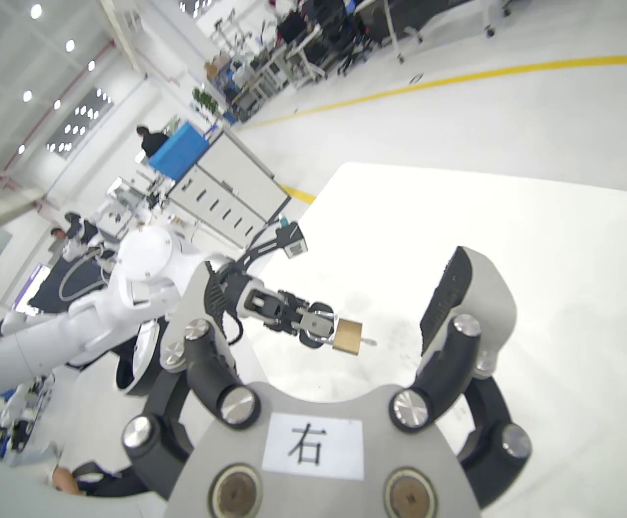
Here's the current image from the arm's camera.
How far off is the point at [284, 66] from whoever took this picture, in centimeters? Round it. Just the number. 481
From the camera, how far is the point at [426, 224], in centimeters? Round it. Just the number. 46
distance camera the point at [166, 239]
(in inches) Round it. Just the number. 11
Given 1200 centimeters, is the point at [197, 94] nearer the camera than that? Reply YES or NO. YES
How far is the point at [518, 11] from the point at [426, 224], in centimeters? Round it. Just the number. 301
